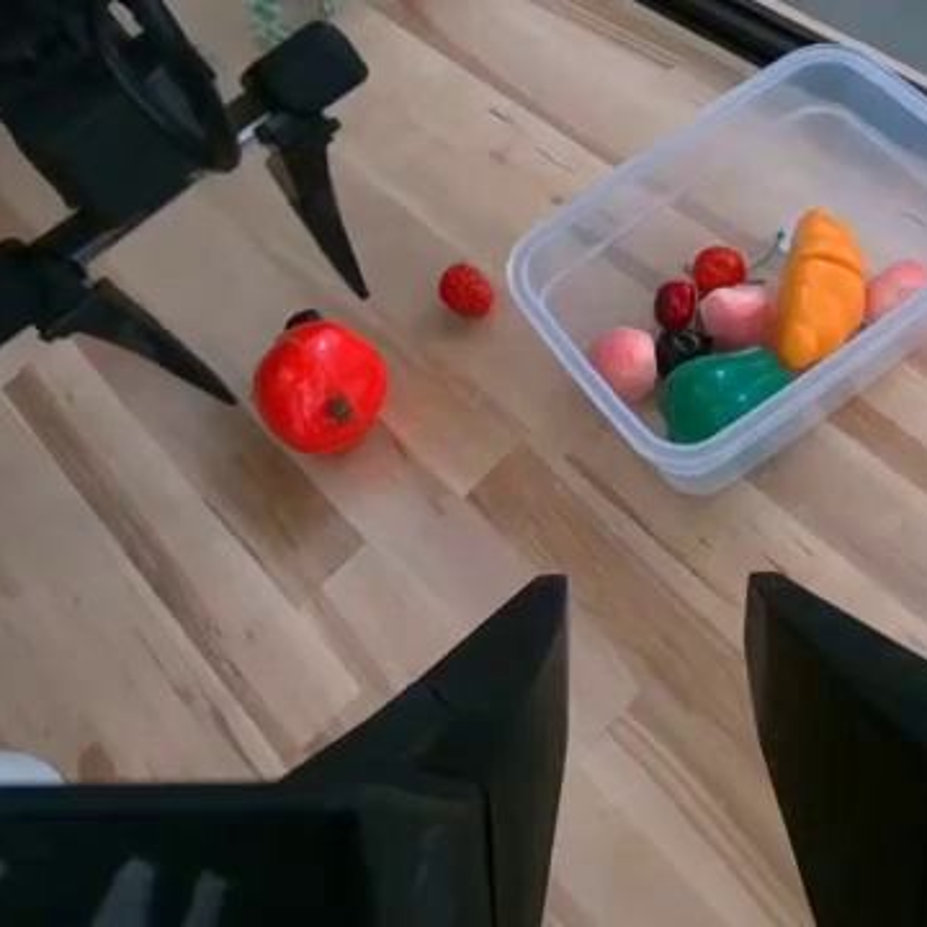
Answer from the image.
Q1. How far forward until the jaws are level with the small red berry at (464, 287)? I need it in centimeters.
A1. Still 32 centimeters.

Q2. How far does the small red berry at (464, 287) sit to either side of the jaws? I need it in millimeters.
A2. Probably 72 millimeters to the left.

